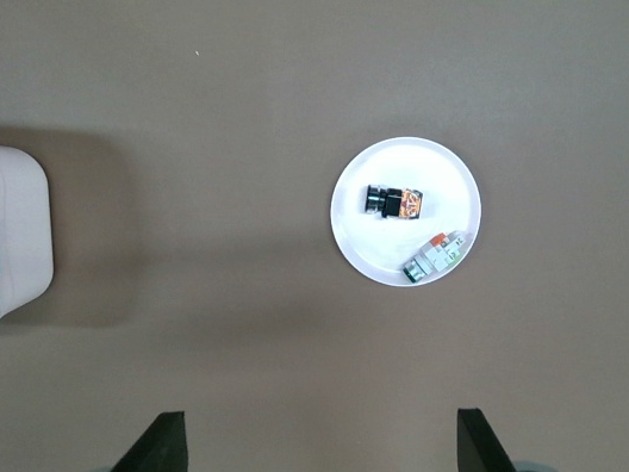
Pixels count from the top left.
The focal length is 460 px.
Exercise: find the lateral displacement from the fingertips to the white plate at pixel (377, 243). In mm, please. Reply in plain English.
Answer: For the white plate at pixel (377, 243): 47 millimeters to the right.
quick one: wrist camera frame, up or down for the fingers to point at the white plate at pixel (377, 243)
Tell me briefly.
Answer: Needs to go up.
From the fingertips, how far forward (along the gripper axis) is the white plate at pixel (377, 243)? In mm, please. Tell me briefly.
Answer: Still 431 millimeters.
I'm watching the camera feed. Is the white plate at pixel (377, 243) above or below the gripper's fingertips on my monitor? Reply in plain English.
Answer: In the image, the white plate at pixel (377, 243) is above the gripper's fingertips.
